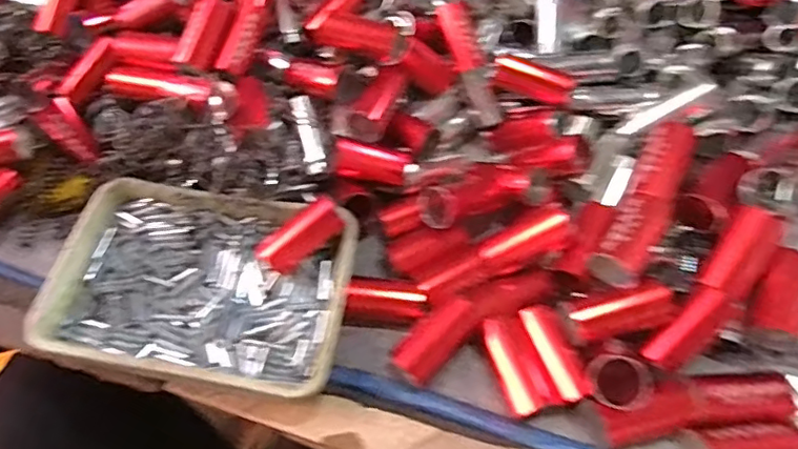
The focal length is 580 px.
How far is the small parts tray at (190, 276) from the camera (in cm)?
41.8
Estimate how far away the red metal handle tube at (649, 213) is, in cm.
39.4
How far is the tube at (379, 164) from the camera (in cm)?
45.6
